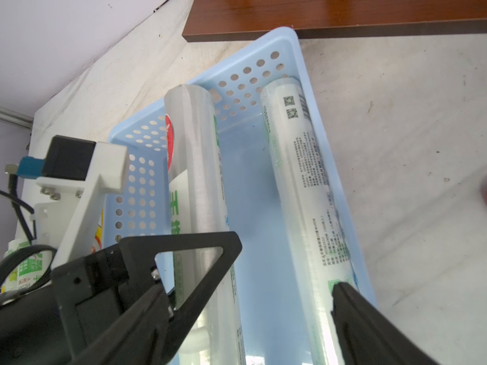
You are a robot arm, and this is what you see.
Prompt: Is the claw left of the basket at (x=137, y=213)?
A. Yes
B. No
Response: B.

Prompt: In the camera view, which horizontal direction from the gripper is the white green-printed plastic wrap roll at (x=321, y=260) in?
A. right
B. left
Response: A.

Prompt: The white green-printed plastic wrap roll at (x=321, y=260) doesn't move, so does the basket at (x=137, y=213) have to travel farther from the camera or closer to the camera to get to it?
A. closer
B. farther
Response: A.

